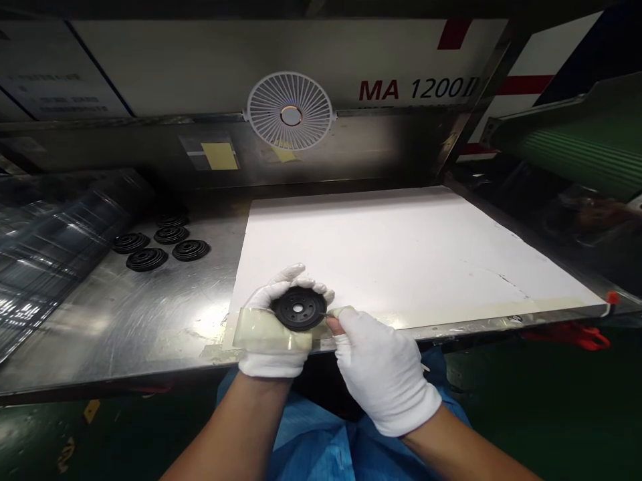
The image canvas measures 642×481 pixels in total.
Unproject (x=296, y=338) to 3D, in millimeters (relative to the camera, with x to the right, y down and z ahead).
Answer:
(-25, 135, 222)

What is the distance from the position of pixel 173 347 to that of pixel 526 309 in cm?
50.5

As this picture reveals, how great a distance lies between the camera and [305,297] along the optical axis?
0.266 meters

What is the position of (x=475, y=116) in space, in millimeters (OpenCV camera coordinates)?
(377, -401, 504)

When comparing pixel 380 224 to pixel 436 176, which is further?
pixel 436 176

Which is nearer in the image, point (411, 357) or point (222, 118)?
point (411, 357)

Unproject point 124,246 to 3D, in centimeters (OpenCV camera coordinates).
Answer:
(-39.3, 1.6, 41.8)

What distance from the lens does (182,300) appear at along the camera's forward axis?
1.097ft

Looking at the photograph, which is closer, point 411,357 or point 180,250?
point 411,357

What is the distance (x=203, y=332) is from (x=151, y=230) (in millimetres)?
328

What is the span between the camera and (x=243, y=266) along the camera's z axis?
15.12 inches

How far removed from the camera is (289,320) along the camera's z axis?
0.244 m

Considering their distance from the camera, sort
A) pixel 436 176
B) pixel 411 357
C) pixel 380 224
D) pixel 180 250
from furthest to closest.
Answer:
pixel 436 176 → pixel 380 224 → pixel 180 250 → pixel 411 357

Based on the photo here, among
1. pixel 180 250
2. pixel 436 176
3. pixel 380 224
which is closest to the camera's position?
pixel 180 250

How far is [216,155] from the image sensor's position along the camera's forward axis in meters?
0.526

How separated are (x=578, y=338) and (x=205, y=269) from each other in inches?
26.19

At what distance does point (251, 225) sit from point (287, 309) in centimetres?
30.2

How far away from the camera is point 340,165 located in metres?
0.612

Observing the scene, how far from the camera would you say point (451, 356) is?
0.883 meters

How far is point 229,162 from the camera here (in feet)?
1.767

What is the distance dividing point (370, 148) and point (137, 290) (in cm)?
69.1

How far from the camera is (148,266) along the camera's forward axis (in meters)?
0.381

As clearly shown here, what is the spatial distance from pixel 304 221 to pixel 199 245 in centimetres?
22.4
